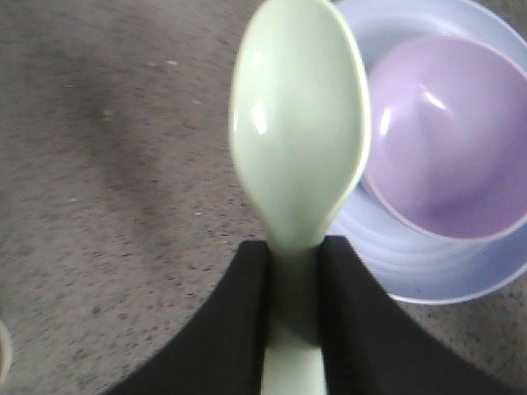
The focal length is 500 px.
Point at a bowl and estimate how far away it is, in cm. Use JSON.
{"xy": [462, 160], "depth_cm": 35.5}
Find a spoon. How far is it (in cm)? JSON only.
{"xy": [298, 128], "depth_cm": 12.0}
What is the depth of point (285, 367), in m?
0.110
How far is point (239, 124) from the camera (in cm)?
12.3
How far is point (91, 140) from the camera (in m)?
0.321
